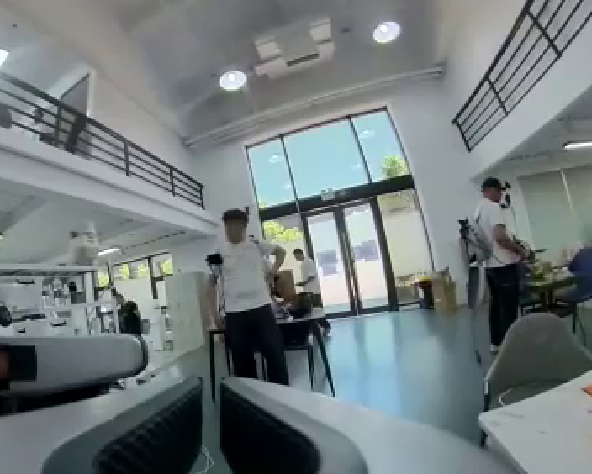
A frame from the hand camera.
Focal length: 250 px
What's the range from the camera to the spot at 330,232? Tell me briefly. I'd estimate 565 cm.
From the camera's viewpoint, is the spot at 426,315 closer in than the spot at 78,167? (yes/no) no
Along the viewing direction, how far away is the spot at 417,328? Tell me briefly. It's roughly 388 cm from the lens.
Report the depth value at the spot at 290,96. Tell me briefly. Approximately 519 cm.
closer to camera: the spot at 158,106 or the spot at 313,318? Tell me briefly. Looks like the spot at 313,318.
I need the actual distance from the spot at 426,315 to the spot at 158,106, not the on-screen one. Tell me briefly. Close to 654 cm.
